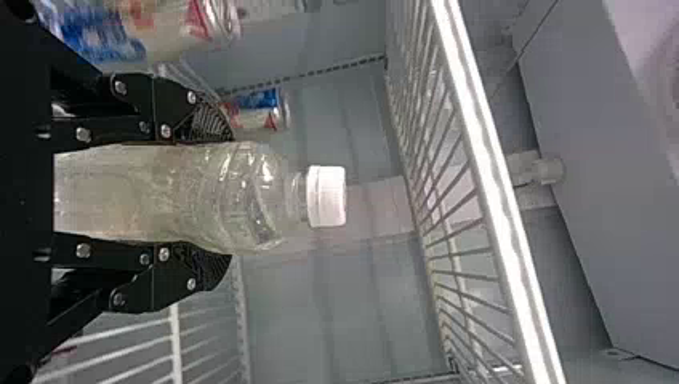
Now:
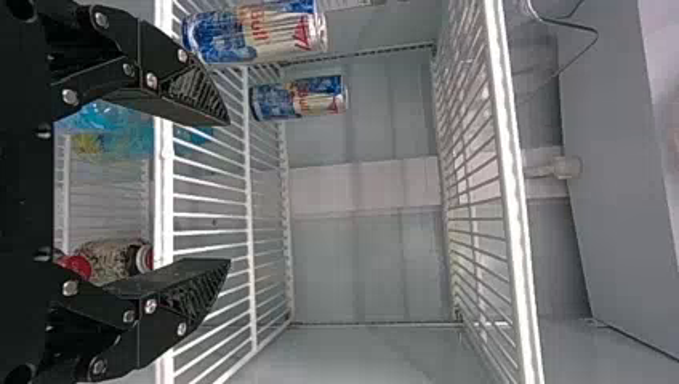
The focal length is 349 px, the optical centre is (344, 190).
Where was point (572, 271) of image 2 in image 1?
[577, 292]
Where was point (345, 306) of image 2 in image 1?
[315, 369]
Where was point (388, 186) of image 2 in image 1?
[351, 216]
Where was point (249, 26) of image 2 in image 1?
[127, 13]
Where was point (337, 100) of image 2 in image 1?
[273, 115]
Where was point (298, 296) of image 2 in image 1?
[256, 364]
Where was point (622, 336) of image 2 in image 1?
[659, 369]
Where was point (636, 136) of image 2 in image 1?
[623, 118]
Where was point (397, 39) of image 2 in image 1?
[343, 53]
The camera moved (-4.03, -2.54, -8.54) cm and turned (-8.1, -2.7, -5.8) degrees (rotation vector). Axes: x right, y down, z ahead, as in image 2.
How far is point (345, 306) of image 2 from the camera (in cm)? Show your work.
Same point in image 1: (315, 369)
Lens distortion: small
With the camera's turn undone = (315, 369) rotated by (8.1, 2.7, 5.8) degrees = (318, 307)
Shift in x = 318 - 345 = -27 px
Pixels from centre = 318 - 344 = -26 px
Depth = (focal length * move right - pixels from centre * move ahead) / shift = (349 * (-4.03) - (-26) * (-8.54)) / (-27) = (-1406.47 - 222.04) / (-27) = -1628.51 / (-27) = 60.3 cm
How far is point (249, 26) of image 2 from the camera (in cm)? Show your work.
Same point in image 1: (127, 13)
Lens distortion: small
With the camera's turn undone = (127, 13) rotated by (8.1, 2.7, 5.8) degrees = (153, -70)
Shift in x = 153 - 249 = -96 px
Pixels from centre = 153 - 344 = -191 px
Depth = (focal length * move right - pixels from centre * move ahead) / shift = (349 * (-4.03) - (-191) * (-8.54)) / (-96) = (-1406.47 - 1631.14) / (-96) = -3037.61 / (-96) = 31.6 cm
